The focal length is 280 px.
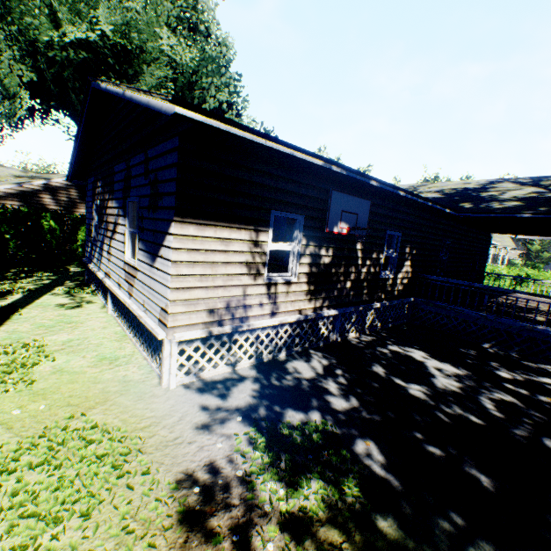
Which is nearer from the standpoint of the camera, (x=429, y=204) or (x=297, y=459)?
(x=297, y=459)

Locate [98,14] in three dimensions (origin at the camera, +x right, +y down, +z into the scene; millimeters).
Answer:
(-11559, -17081, 18187)

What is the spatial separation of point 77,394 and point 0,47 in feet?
99.6

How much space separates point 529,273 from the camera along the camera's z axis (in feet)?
74.7

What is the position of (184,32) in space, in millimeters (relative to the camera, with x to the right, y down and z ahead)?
(-9094, -24357, 27967)

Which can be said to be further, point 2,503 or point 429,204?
point 429,204

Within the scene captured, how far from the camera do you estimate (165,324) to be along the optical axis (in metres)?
5.12

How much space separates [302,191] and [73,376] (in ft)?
19.8

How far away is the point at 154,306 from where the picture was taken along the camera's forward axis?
5579mm

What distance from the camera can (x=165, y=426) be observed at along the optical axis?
429 centimetres

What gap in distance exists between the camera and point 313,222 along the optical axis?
697 cm

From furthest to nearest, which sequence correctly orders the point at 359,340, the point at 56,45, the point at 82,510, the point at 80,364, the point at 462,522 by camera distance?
the point at 56,45, the point at 359,340, the point at 80,364, the point at 462,522, the point at 82,510

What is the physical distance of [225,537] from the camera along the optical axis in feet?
9.38

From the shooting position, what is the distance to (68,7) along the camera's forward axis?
17540 millimetres

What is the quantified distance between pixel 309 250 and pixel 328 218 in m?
0.89

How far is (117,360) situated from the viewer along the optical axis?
609 cm

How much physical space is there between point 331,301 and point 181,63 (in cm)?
2525

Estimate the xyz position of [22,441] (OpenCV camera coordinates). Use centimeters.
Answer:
(-333, 218, 370)

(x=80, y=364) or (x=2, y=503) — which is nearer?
(x=2, y=503)

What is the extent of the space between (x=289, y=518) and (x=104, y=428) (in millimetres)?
2856

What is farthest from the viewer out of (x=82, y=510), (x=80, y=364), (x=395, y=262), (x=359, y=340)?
(x=395, y=262)

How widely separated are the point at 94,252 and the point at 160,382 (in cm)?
773

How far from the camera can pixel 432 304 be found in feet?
35.8
